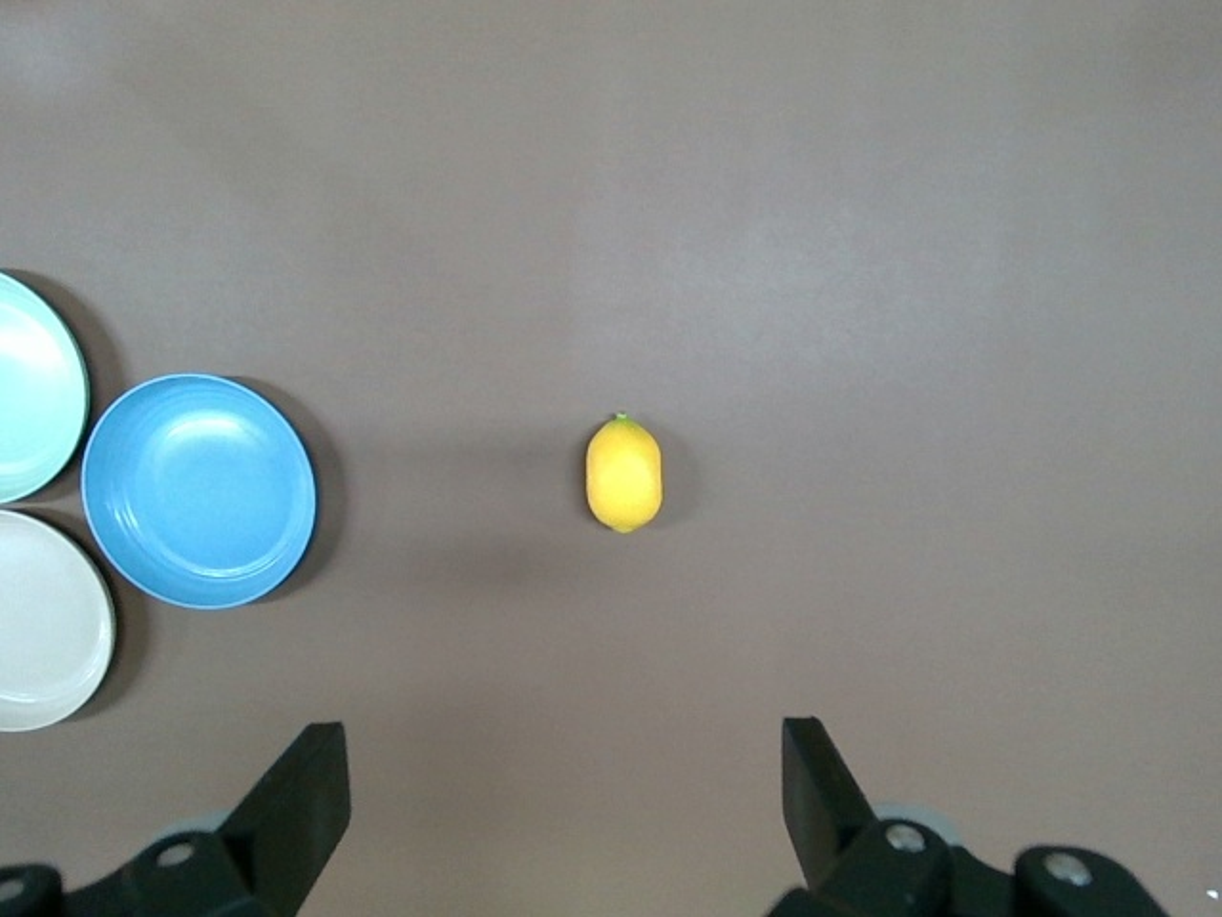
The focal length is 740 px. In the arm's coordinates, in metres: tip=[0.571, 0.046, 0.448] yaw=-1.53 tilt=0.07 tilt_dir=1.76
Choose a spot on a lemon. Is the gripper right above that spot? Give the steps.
Lemon: at (621, 457)
Where the gripper would land: (629, 476)
Offset right in the image ≈ -0.005 m
Offset up in the image ≈ 0.014 m
Image right, in the arm's axes = (cos(yaw), sin(yaw)) = (cos(-1.53), sin(-1.53)) = (0.041, -0.999)
Image up, in the arm's axes = (-sin(yaw), cos(yaw)) = (0.999, 0.041)
Move = offset right × image right + offset up × image up = -0.005 × (0.041, -0.999) + 0.014 × (0.999, 0.041) = (0.014, 0.006) m
New position = tip + move = (0.571, 0.046) + (0.014, 0.006) = (0.585, 0.052) m
Length of the move = √(0.014² + 0.006²) = 0.015 m
Lined up (within 0.02 m)? 0.015 < 0.02, so yes
